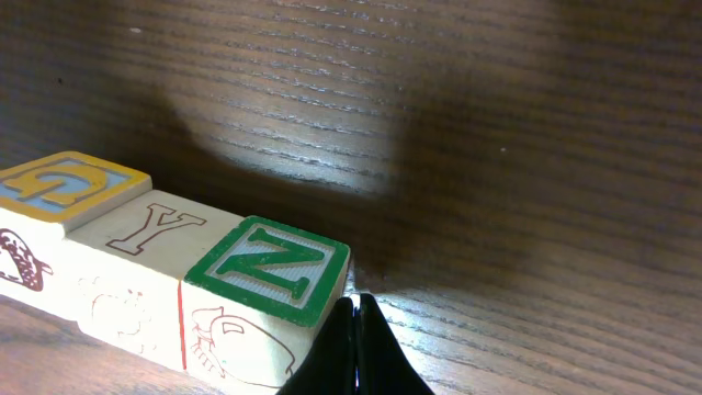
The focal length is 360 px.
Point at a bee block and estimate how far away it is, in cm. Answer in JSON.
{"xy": [264, 284], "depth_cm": 8.0}
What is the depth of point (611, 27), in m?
0.079
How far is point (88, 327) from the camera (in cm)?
9.0
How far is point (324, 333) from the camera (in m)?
0.073
